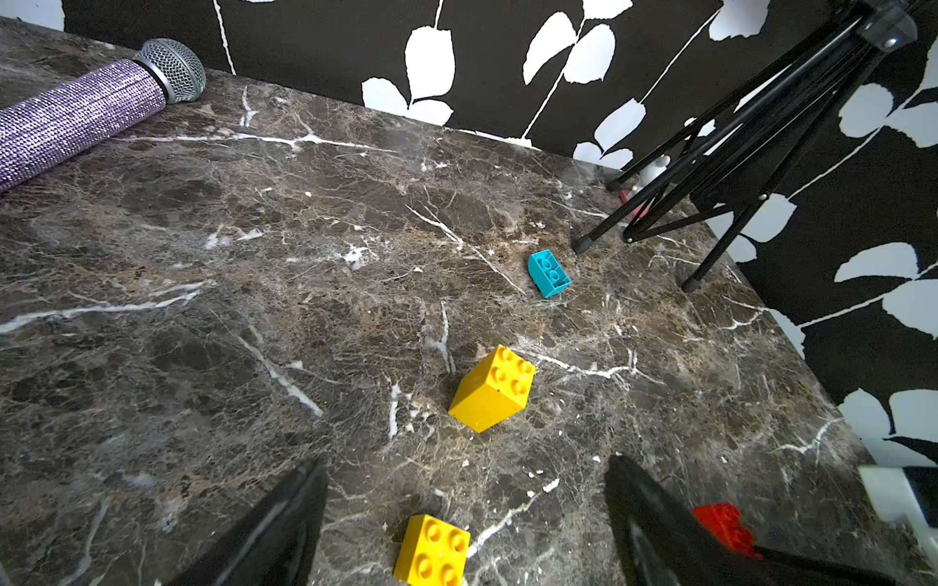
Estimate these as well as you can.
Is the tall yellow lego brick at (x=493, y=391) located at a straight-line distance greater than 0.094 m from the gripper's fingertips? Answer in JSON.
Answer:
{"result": true}
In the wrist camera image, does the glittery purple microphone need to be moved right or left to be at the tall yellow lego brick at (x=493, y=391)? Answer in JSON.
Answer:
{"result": "right"}
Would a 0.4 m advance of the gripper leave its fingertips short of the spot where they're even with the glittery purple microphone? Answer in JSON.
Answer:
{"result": false}
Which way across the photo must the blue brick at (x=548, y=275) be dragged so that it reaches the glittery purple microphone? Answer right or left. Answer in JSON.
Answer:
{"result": "left"}
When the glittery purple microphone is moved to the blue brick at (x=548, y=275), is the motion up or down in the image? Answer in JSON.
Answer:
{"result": "down"}
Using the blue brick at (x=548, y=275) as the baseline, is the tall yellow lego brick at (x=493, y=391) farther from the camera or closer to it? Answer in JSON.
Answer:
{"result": "closer"}
